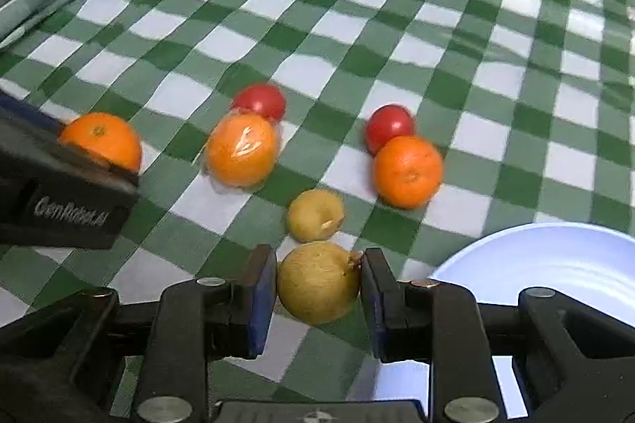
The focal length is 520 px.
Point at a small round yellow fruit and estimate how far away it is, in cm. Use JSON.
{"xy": [317, 275], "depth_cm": 13.4}
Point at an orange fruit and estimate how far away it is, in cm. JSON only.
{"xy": [406, 165], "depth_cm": 26.9}
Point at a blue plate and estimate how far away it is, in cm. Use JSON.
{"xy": [604, 268], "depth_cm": 23.8}
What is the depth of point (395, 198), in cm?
27.4
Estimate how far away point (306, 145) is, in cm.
30.9
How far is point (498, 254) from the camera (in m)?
0.235
